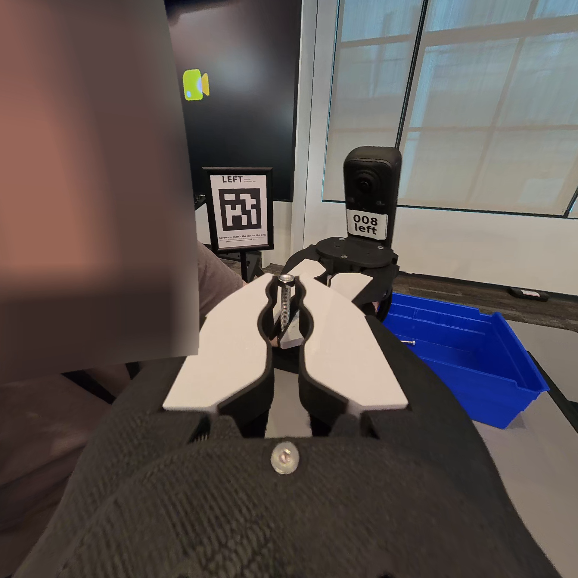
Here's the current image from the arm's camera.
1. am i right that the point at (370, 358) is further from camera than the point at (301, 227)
No
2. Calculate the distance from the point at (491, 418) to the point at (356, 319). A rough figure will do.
0.4 meters
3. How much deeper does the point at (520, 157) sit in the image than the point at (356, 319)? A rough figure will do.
2.1 meters
